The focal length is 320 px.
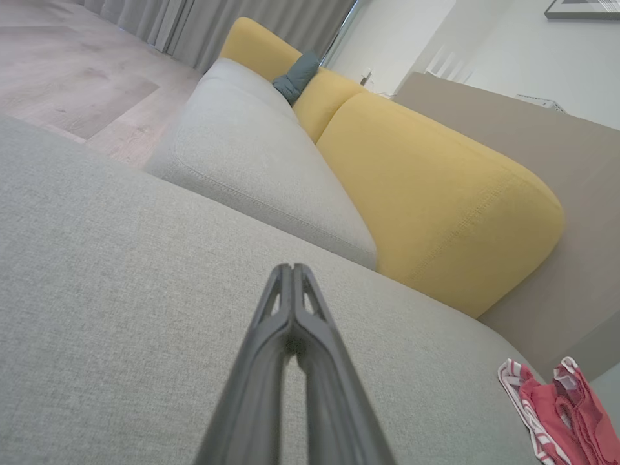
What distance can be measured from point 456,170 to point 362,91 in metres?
1.049

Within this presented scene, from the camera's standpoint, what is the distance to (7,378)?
0.147m

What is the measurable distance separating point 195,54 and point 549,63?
305.7cm

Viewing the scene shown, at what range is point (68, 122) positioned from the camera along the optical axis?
1083 mm

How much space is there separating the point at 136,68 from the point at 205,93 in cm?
146.2

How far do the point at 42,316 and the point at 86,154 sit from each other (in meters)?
0.262

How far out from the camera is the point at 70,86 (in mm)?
1326

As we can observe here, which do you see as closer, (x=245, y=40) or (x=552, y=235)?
(x=552, y=235)

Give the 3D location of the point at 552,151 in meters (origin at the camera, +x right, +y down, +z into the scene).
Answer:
(0.690, -0.231, 0.930)

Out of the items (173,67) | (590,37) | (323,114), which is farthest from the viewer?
(173,67)

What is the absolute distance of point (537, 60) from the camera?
4.755ft

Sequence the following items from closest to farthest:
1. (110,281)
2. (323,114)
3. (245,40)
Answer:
(110,281) → (323,114) → (245,40)

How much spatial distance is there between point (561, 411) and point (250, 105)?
1.205m

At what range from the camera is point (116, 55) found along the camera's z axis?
2122 mm

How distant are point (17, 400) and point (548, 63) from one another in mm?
1894

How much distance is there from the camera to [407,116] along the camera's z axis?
1120 millimetres

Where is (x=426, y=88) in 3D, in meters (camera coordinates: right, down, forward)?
(0.577, -0.715, 1.625)

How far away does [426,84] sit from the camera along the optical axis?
1640mm

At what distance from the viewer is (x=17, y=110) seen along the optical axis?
964 millimetres

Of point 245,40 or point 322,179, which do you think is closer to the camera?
point 322,179

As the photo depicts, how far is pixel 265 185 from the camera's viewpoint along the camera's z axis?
66.0 centimetres

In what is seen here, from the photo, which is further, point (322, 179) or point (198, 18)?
point (198, 18)

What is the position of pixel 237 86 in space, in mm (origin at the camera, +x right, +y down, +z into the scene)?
(-334, -668, 1452)
